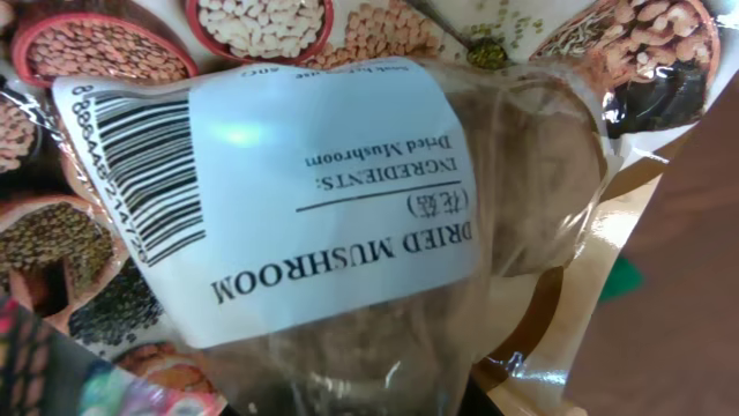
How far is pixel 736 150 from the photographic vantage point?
1.583ft

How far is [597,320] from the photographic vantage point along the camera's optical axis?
430mm

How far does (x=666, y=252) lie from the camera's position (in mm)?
448

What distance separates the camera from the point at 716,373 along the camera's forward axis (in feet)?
1.30

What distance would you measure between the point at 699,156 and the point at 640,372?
0.29 m

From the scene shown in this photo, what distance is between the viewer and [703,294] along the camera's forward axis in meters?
0.42

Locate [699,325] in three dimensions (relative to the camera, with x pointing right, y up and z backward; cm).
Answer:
(37.1, -13.3, -41.4)

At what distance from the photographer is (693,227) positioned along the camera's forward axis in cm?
45.5

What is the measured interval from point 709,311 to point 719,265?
0.06 metres

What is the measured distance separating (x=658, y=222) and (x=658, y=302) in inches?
3.95

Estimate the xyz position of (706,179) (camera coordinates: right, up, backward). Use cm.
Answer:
(43.5, 3.4, -47.4)

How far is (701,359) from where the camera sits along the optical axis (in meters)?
0.40

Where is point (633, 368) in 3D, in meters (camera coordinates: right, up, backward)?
(0.294, -0.177, -0.407)

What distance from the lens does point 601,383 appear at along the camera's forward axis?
1.332ft

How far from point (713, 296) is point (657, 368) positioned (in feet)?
0.36

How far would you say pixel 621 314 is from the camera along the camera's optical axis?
0.43 m
